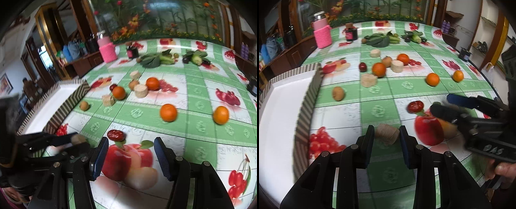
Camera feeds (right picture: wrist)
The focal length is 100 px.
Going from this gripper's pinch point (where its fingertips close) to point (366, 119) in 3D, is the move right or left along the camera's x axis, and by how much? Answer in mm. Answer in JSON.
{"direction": "left", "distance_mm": 31}

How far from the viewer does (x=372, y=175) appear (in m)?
0.10

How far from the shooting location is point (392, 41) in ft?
1.10

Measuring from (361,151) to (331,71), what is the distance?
0.23 meters

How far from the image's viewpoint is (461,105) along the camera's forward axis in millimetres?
136

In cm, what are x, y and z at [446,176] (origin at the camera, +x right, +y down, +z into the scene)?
(4.2, 4.9, 4.5)

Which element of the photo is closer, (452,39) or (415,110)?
(415,110)

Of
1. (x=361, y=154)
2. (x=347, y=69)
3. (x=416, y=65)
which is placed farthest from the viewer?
(x=416, y=65)

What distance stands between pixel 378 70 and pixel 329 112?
0.12 meters

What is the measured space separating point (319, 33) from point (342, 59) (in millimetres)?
235

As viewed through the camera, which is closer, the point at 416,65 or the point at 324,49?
the point at 416,65

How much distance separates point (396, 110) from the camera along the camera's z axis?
16.1 cm

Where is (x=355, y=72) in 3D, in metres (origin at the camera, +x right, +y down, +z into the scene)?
(-0.072, -0.075, 0.217)

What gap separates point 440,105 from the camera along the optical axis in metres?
0.11

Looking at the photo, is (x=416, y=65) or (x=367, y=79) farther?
(x=416, y=65)

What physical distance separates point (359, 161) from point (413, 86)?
17.5 centimetres

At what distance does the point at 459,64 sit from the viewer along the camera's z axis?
12.26 inches

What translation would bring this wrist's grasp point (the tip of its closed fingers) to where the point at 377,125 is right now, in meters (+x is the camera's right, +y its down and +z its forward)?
(-0.013, -0.004, 0.012)

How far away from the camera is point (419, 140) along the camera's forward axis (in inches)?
5.22

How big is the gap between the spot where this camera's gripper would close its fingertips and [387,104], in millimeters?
51

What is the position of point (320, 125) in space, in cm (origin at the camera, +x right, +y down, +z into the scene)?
(-10.9, 3.3, 13.5)

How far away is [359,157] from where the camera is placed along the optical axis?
0.232ft

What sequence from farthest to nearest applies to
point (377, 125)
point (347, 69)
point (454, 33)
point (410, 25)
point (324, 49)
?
point (454, 33)
point (410, 25)
point (324, 49)
point (347, 69)
point (377, 125)

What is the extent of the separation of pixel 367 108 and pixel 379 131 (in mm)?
61

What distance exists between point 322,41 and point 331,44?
0.169ft

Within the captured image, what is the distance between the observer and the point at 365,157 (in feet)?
0.23

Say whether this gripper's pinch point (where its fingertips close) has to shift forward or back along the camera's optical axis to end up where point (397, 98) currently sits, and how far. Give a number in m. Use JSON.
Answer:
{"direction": "forward", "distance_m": 0.046}
